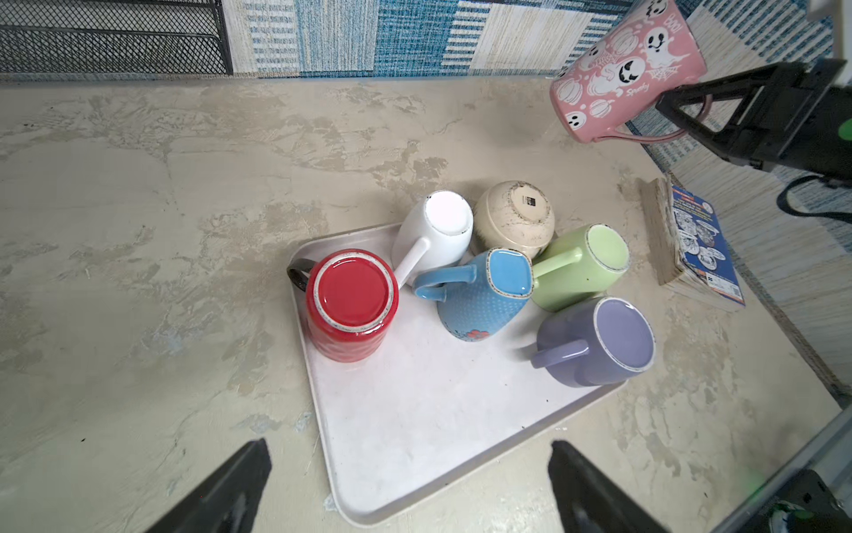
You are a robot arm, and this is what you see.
Would you say the pale green ceramic mug at <584, 260> or the white tray at <421, 411> is farther from the gripper's fingertips?
the pale green ceramic mug
Which of these two is closer to the gripper's fingertips: the lavender mug at <596, 339> or the red mug at <350, 289>?
the red mug
